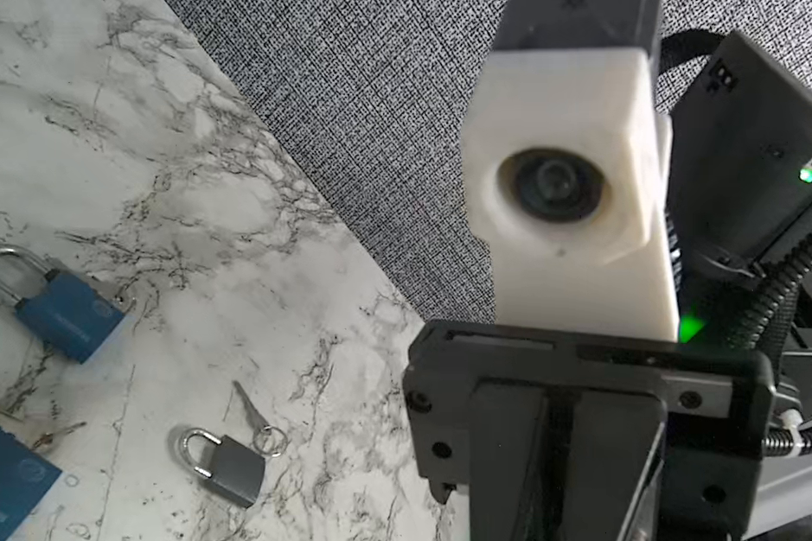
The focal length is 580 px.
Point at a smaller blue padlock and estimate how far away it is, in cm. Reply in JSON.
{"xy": [65, 315], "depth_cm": 28.6}
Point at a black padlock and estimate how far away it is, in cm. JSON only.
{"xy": [233, 477], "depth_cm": 32.4}
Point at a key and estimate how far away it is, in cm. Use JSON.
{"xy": [267, 434], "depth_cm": 37.6}
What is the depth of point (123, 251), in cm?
35.2
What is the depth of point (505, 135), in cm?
9.9
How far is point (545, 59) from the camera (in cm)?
10.2
